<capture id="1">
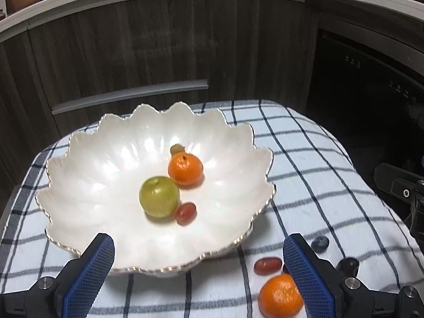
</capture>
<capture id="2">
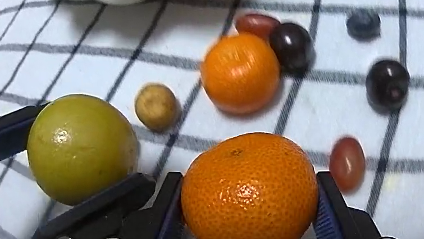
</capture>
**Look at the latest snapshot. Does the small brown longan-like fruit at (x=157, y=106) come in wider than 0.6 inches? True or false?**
True

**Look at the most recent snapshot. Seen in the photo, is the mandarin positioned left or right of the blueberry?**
Left

